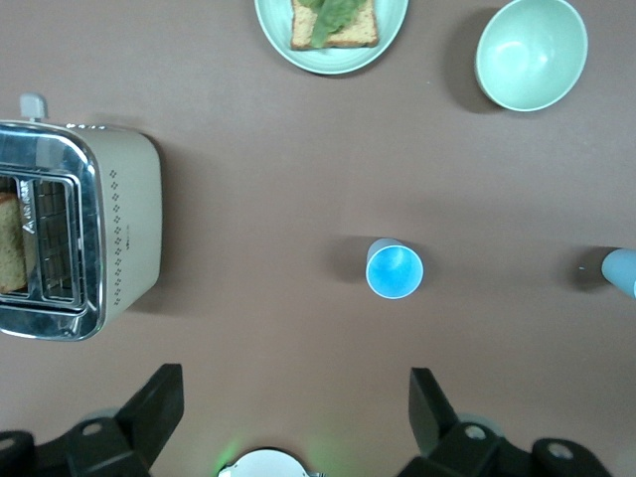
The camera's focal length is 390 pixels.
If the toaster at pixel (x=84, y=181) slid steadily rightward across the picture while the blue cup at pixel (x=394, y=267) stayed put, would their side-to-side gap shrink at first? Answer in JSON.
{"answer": "yes"}
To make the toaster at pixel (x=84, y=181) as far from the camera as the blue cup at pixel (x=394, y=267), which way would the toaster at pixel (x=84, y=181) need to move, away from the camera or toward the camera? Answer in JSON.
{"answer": "away from the camera"}
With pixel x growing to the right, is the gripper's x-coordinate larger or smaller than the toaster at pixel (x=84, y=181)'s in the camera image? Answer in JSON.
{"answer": "larger"}
